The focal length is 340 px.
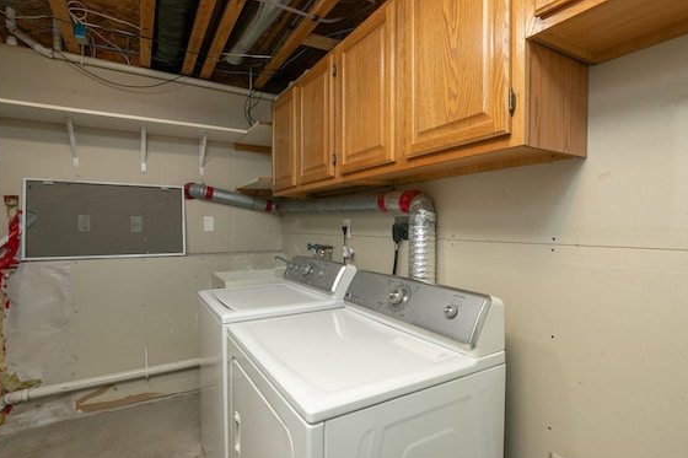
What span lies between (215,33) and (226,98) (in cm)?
77

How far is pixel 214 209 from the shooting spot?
9.45ft

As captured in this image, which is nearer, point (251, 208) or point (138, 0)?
point (138, 0)

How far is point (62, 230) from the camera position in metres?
2.36

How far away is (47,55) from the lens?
232cm

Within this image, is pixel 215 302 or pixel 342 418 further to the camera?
pixel 215 302

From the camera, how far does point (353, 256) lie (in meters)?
2.19

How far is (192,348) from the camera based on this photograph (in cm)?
274

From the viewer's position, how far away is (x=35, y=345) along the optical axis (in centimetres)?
231

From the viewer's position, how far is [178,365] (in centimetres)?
266

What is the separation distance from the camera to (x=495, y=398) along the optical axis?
3.53 feet

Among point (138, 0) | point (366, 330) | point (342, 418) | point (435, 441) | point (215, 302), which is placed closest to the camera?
point (342, 418)

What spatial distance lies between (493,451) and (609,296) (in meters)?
0.60

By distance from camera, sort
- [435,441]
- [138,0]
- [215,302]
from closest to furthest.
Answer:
[435,441] < [215,302] < [138,0]

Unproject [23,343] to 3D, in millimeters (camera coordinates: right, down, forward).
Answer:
(-2144, 769, 2286)

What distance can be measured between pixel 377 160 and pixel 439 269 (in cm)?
57

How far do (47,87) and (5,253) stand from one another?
112cm

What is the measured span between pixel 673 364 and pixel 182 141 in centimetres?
303

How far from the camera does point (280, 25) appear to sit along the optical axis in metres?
2.15

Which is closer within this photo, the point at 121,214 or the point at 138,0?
the point at 138,0

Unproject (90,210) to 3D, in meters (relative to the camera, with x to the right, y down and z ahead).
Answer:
(-1.79, -0.13, 2.44)

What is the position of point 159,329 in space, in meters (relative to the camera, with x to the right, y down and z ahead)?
(-1.43, 0.78, 2.64)

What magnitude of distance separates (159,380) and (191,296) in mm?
671
